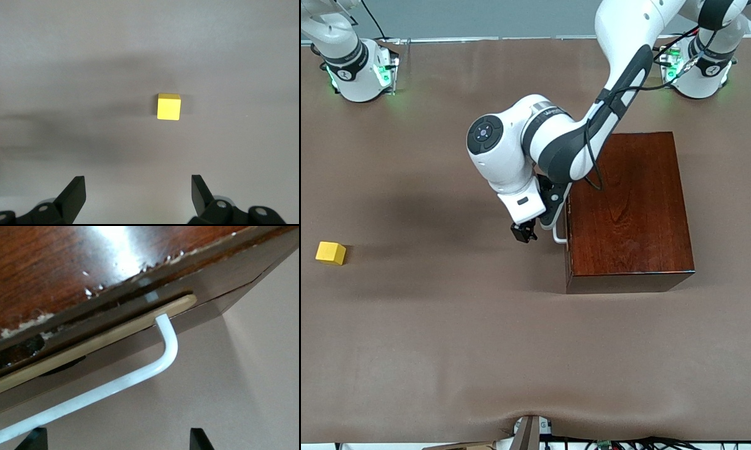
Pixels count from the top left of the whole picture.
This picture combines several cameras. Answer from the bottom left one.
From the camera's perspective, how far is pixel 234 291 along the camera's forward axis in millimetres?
198

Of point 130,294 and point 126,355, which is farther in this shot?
point 126,355

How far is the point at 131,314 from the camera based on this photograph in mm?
128

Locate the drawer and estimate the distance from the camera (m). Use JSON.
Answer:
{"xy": [88, 343], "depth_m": 0.136}

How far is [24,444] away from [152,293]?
0.332 feet

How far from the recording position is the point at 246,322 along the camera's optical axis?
0.308 metres

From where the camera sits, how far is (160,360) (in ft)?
0.466

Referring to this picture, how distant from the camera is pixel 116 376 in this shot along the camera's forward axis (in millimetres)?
292

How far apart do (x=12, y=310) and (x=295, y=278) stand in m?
0.334

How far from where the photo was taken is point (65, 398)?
28.7cm

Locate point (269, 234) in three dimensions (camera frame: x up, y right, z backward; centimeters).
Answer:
(4.4, 5.1, -11.0)

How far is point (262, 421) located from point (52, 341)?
26.6 centimetres

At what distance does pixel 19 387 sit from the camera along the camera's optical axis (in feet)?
0.615

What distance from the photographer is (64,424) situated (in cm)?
28.2

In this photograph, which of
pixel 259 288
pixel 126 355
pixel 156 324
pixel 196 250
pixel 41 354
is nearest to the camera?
pixel 196 250

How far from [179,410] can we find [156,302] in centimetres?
19.1

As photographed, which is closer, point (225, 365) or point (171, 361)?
point (171, 361)

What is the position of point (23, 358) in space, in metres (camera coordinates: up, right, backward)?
(-0.011, -0.065, -0.120)
